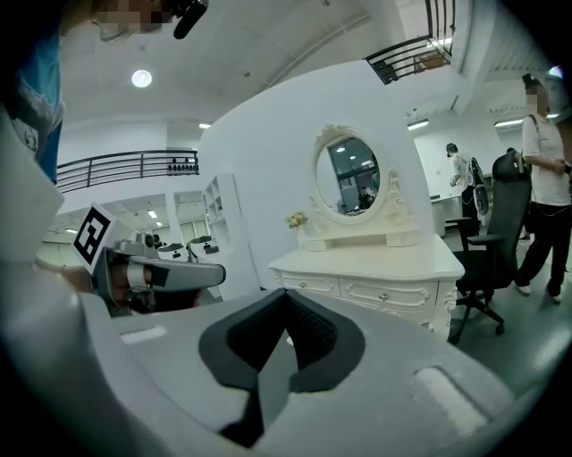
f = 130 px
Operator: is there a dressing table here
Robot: yes
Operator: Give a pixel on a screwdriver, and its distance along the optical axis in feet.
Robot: not in view
